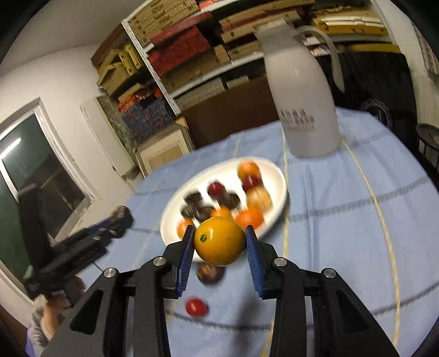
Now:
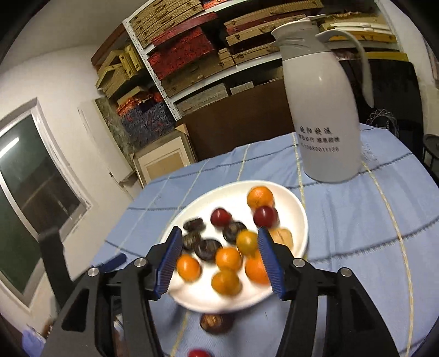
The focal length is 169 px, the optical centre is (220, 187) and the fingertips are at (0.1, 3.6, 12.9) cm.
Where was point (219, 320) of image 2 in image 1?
[213, 269]
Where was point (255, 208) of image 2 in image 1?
[244, 179]
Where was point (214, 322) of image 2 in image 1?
[209, 271]
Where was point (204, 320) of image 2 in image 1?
[200, 269]
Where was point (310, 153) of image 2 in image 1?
[291, 133]
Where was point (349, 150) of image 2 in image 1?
[326, 129]
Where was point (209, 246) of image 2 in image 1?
[205, 210]
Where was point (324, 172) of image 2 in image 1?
[304, 148]
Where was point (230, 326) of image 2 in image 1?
[224, 274]
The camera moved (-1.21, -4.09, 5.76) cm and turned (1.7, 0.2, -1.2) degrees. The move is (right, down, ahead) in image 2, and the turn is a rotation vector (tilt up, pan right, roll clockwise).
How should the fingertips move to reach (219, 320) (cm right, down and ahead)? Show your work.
Same point in image 1: (213, 269)
Lens distortion: too large to triangulate
Estimated depth ≈ 15.6 cm
Right of the camera ≈ -0.2 cm
Down from the camera ≈ 15.9 cm
From the fingertips = (right, down, depth) - fingertips = (-0.2, 15.9, 15.6) - (0.1, 3.6, 12.9) = (-0.3, 12.3, 2.7) cm
Would closing now pinch that exact spot? no
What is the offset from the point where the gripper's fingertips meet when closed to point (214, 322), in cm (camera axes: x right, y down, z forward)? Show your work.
Same point in image 1: (209, 271)
Lens distortion: too large to triangulate
Estimated depth ≈ 15.2 cm
Right of the camera ≈ -0.7 cm
Down from the camera ≈ 16.0 cm
From the fingertips = (right, down, depth) - fingertips = (-0.7, 16.0, 15.2) - (0.1, 3.6, 12.9) = (-0.8, 12.4, 2.3) cm
Would closing now pinch that exact spot? no
